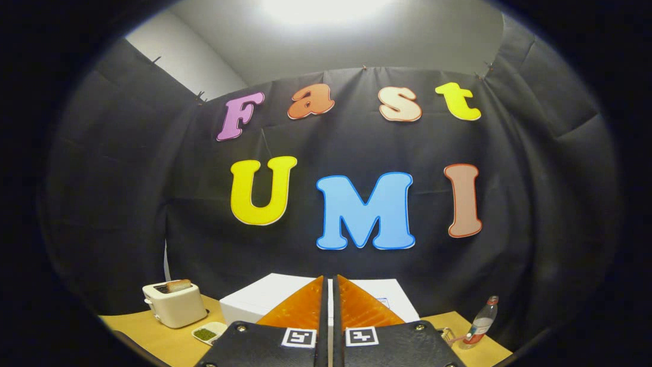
| the point at (284, 215) camera distance (cm) | 66.4 |
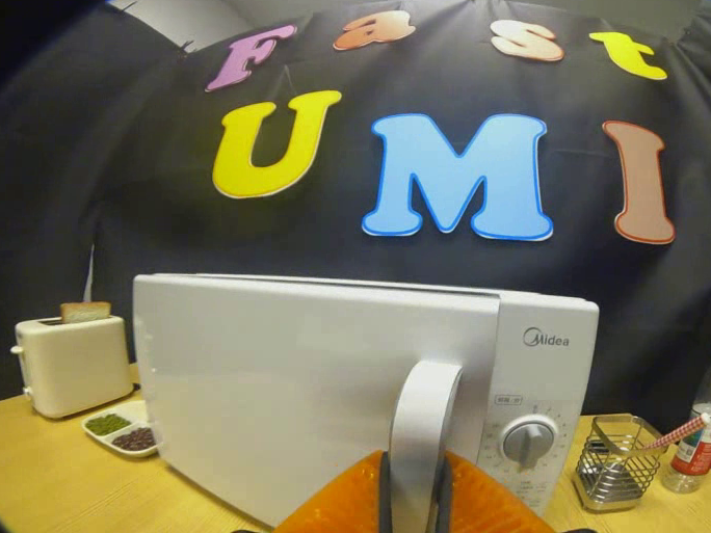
| the round dial at (530, 443) camera distance (cm) | 17.2 |
